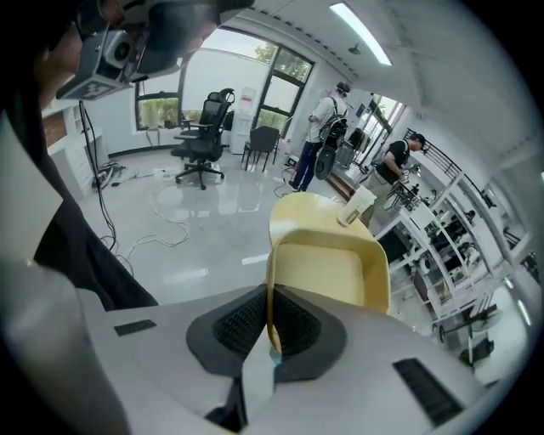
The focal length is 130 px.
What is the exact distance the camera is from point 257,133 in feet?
5.25

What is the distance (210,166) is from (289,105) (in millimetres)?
2570

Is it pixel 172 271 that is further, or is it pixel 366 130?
pixel 366 130

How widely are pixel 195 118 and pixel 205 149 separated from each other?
1.81 metres

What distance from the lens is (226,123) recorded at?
2.26 m

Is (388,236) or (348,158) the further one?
(348,158)

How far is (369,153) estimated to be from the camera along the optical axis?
16.355ft

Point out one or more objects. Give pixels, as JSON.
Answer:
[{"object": "yellow container", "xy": [331, 273]}]

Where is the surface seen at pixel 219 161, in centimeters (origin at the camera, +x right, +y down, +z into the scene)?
(-91.4, -105.1, 207.9)

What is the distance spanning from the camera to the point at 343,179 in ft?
9.73

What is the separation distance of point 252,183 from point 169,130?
2154 millimetres

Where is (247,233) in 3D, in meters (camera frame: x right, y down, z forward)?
(-0.230, 0.127, 1.253)

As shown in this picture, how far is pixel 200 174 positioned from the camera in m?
1.48

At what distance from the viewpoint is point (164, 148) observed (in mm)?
1977

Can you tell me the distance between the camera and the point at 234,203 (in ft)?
4.86

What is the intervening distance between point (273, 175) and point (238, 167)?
645mm

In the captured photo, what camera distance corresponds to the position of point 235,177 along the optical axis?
187.1 cm

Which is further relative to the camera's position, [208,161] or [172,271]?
[208,161]
